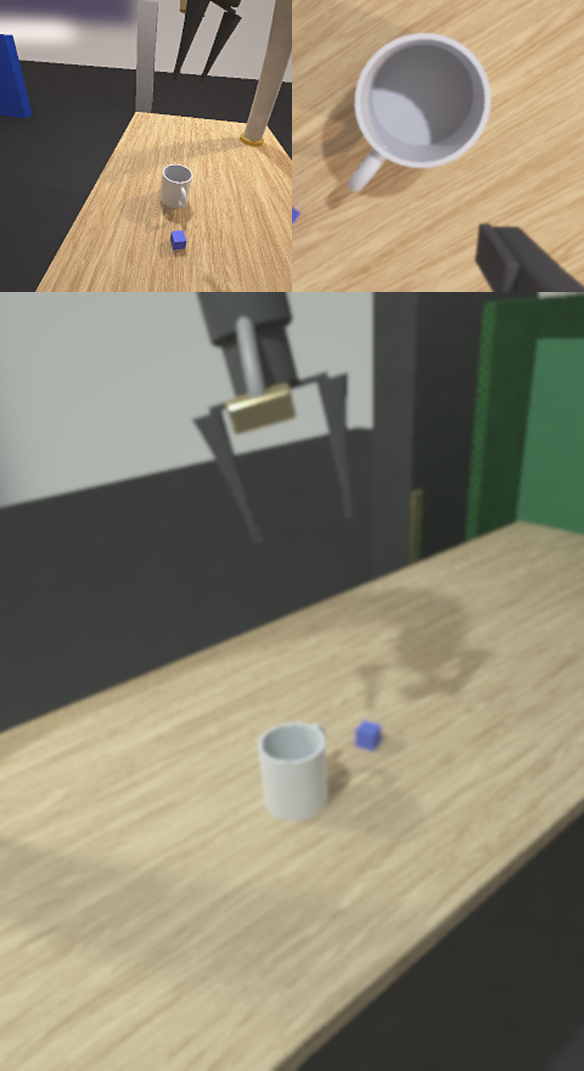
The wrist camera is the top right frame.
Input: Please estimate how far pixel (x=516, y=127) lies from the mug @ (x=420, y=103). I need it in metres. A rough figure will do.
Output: It comes to 0.07 metres.
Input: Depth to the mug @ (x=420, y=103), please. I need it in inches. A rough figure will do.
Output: The mug @ (x=420, y=103) sits about 17 inches away.
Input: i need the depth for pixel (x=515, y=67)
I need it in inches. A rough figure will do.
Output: Maybe 17 inches.
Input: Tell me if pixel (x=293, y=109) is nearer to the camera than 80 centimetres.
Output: Yes
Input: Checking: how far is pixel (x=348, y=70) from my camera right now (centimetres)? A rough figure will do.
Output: It's 43 centimetres away.
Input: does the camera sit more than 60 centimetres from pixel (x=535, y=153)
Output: No
